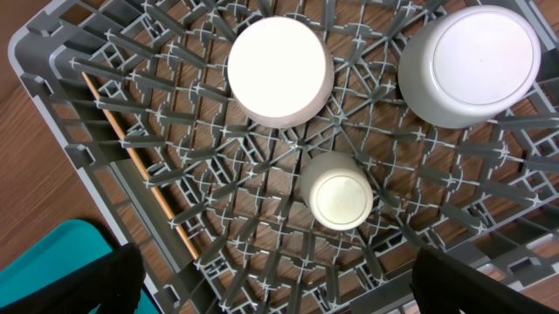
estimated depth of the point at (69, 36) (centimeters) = 34.0
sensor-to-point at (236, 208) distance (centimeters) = 38.9
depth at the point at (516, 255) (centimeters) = 28.5
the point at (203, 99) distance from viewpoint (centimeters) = 38.4
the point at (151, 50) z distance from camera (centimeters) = 37.0
